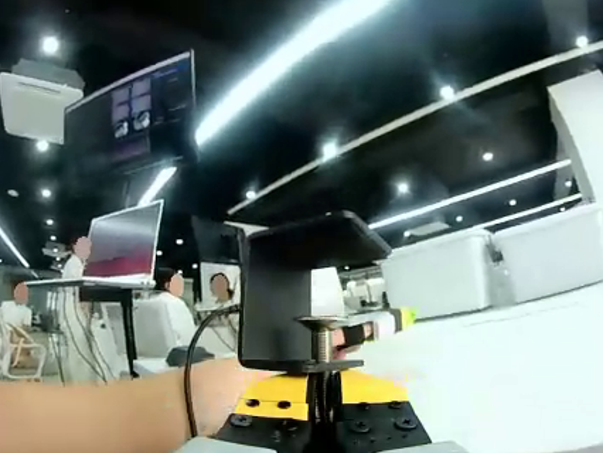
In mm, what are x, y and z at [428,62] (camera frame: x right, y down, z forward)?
(1214, -1627, 2447)

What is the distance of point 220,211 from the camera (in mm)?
5339

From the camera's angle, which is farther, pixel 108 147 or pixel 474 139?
pixel 474 139

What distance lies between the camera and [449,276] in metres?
0.907

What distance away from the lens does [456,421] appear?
0.486ft

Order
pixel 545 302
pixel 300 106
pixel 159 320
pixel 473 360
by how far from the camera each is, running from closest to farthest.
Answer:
pixel 473 360 < pixel 545 302 < pixel 159 320 < pixel 300 106

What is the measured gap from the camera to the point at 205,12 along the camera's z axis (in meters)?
1.920

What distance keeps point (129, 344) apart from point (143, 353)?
1.769 ft

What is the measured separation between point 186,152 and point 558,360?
90.7 centimetres

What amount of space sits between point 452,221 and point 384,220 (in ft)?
4.962

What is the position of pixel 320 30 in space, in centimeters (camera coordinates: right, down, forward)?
(10.2, -135.9, 175.5)

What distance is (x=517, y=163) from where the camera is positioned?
3.890 m

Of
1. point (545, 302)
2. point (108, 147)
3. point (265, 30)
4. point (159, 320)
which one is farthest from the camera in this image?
point (265, 30)

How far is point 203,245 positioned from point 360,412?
6.743 ft

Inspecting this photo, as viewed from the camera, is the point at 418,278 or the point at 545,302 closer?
the point at 545,302

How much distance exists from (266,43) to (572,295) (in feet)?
9.034

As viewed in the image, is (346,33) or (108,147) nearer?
(108,147)

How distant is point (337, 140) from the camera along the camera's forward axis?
370.3cm

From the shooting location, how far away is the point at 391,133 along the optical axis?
351.2cm

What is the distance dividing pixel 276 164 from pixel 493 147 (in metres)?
3.198

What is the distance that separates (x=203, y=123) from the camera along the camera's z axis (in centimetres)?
276.9

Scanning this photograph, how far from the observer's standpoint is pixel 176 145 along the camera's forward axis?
0.801 meters

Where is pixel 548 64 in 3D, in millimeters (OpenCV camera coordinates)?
(2414, -1649, 1885)
